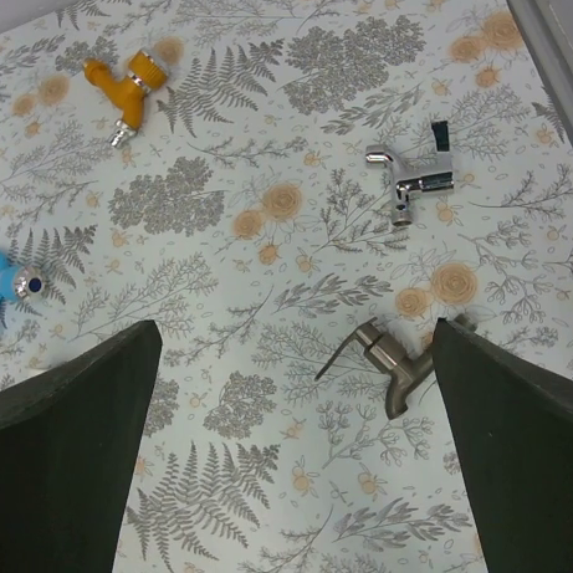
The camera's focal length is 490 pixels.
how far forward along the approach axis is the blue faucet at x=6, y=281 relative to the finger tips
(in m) I'd say 0.225 m.
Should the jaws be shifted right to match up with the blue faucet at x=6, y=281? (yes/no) no
